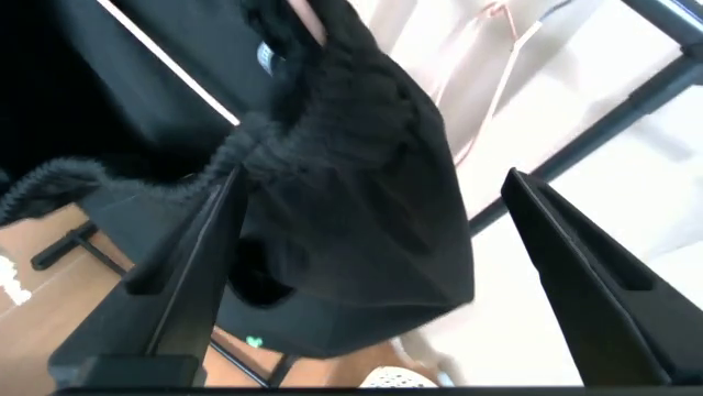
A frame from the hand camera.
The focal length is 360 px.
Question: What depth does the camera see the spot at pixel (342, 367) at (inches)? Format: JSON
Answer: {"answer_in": 47.1}

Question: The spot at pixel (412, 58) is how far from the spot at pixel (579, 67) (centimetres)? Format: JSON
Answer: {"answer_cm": 25.2}

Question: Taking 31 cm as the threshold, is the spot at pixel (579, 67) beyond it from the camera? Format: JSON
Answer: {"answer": true}

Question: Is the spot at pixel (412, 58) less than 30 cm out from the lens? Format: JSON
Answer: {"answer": false}

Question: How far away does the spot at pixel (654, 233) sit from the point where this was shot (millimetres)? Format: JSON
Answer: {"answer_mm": 586}

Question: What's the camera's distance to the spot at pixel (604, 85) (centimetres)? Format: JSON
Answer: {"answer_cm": 50.4}

